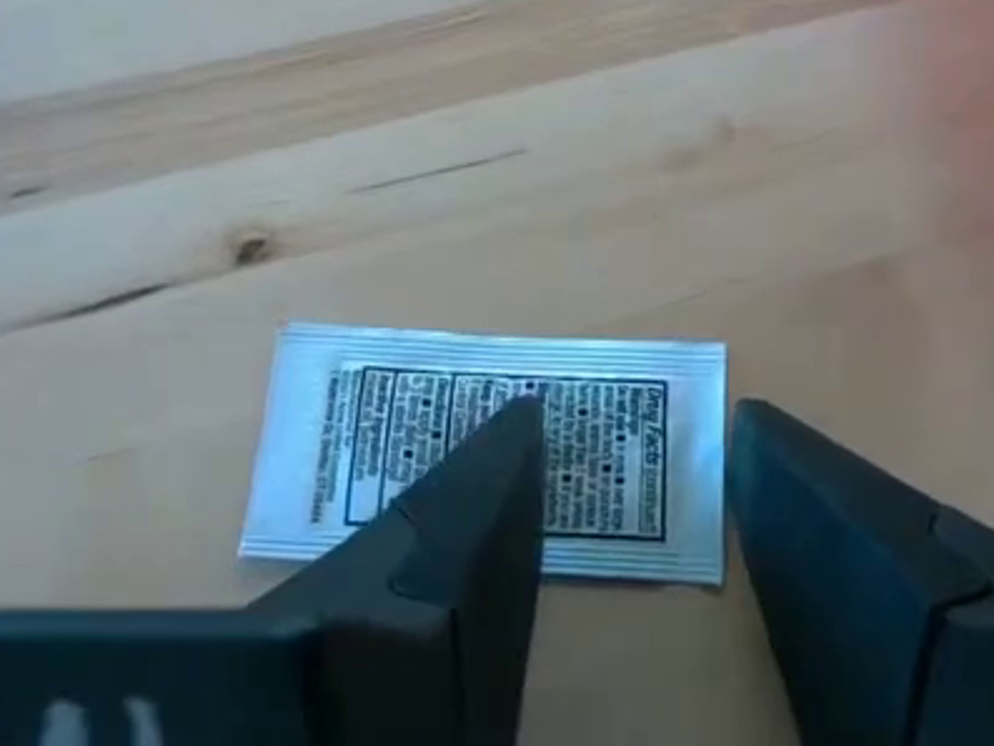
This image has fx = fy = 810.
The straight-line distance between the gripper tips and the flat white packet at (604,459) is 0.7 cm.
